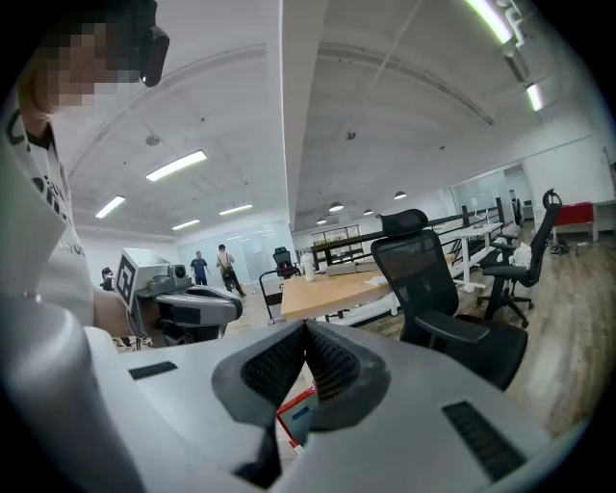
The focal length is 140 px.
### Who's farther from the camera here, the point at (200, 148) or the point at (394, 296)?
The point at (200, 148) is the farther one.

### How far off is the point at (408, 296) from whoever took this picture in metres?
It's about 0.62 m away.

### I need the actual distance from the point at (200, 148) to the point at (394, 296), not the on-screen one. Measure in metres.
approx 4.46 m

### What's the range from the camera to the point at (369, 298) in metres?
The camera is 0.68 m from the point at (369, 298).

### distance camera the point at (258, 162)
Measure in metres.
3.61 m, roughly.

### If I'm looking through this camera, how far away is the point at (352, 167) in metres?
It's 4.62 m away.

